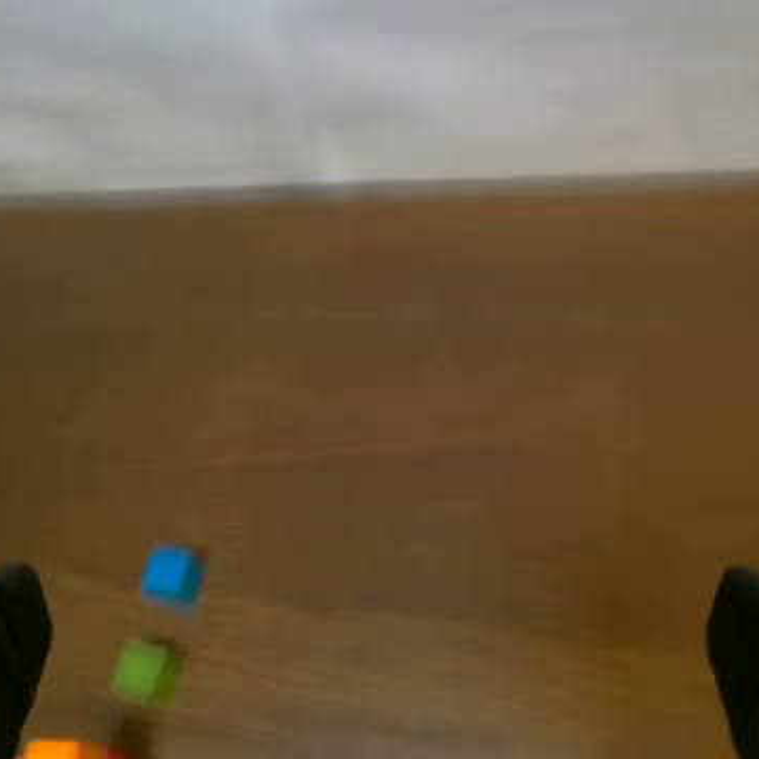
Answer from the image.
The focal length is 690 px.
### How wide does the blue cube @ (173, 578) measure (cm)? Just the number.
3.3

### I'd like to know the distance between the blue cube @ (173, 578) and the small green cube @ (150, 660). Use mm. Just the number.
50

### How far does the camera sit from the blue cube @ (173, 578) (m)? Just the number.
0.436

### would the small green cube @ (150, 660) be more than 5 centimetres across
no

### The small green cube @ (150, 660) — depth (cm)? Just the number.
40.8

